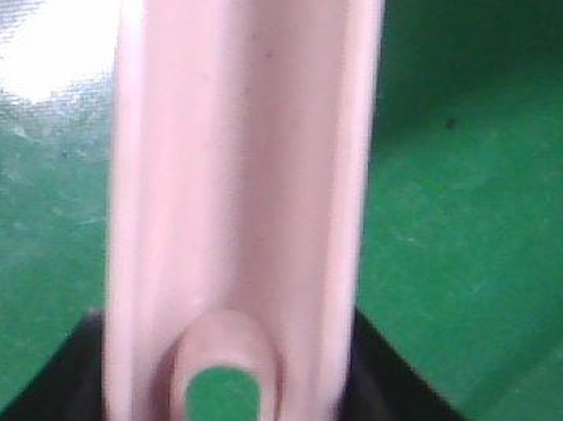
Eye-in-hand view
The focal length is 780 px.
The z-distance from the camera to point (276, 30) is 11.0 centimetres.
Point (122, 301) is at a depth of 10.0 centimetres.
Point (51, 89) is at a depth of 17.2 centimetres.
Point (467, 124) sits 17.6 centimetres from the camera.
